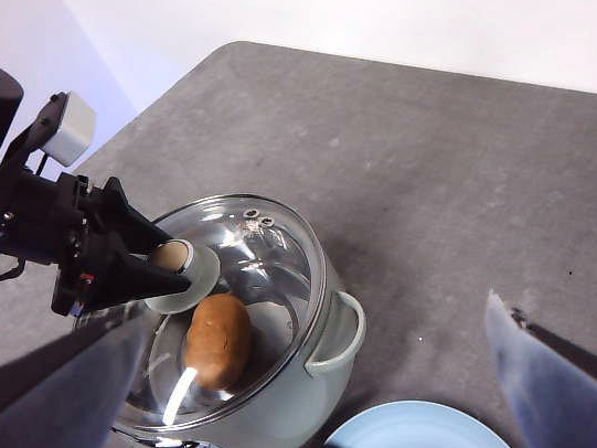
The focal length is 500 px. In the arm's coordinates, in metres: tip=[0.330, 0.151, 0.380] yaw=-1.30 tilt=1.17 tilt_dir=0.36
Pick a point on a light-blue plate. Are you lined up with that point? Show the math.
Light-blue plate: pixel (409, 443)
Spot straight below the gripper: below the image
Gap right in the image ≈ 0.011 m
Gap up in the image ≈ 0.099 m
Image right, in the arm's axes = (cos(yaw), sin(yaw)) = (cos(-1.30), sin(-1.30)) = (0.267, -0.964)
Image up, in the arm's axes = (-sin(yaw), cos(yaw)) = (0.964, 0.267)
Move = gap right × image right + gap up × image up = 0.011 × (0.267, -0.964) + 0.099 × (0.964, 0.267) = (0.098, 0.016) m
New position = tip + move = (0.330, 0.151) + (0.098, 0.016) = (0.428, 0.167) m
Distance to move = √(0.098² + 0.016²) = 0.099 m
Lined up (within 0.02 m)? 0.099 ≥ 0.02, so no
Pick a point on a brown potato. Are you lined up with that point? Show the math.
Brown potato: pixel (217, 345)
Spot straight below the gripper: below the image
Gap right in the image ≈ -0.146 m
Gap up in the image ≈ 0.162 m
Image right, in the arm's axes = (cos(yaw), sin(yaw)) = (cos(-1.30), sin(-1.30)) = (0.267, -0.964)
Image up, in the arm's axes = (-sin(yaw), cos(yaw)) = (0.964, 0.267)
Move = gap right × image right + gap up × image up = -0.146 × (0.267, -0.964) + 0.162 × (0.964, 0.267) = (0.117, 0.184) m
New position = tip + move = (0.330, 0.151) + (0.117, 0.184) = (0.447, 0.335) m
Distance to move = √(0.117² + 0.184²) = 0.218 m
Lined up (within 0.02 m)? 0.218 ≥ 0.02, so no
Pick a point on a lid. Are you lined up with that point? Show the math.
Lid: pixel (267, 248)
Spot straight below the gripper: below the image
Gap right in the image ≈ -0.107 m
Gap up in the image ≈ 0.267 m
Image right, in the arm's axes = (cos(yaw), sin(yaw)) = (cos(-1.30), sin(-1.30)) = (0.267, -0.964)
Image up, in the arm's axes = (-sin(yaw), cos(yaw)) = (0.964, 0.267)
Move = gap right × image right + gap up × image up = -0.107 × (0.267, -0.964) + 0.267 × (0.964, 0.267) = (0.229, 0.174) m
New position = tip + move = (0.330, 0.151) + (0.229, 0.174) = (0.559, 0.325) m
Distance to move = √(0.229² + 0.174²) = 0.288 m
Lined up (within 0.02 m)? 0.288 ≥ 0.02, so no
